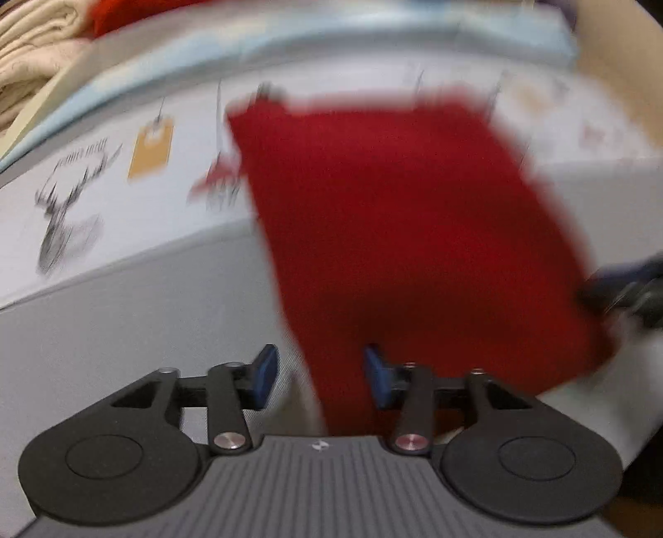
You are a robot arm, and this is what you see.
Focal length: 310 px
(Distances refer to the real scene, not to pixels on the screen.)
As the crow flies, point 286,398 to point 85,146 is 49.9cm.
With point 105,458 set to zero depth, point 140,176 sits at 26.8cm.
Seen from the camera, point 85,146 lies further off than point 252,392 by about 26.8cm.
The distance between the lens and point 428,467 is 5.2cm.
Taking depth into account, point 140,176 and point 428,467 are 39.1cm apart.
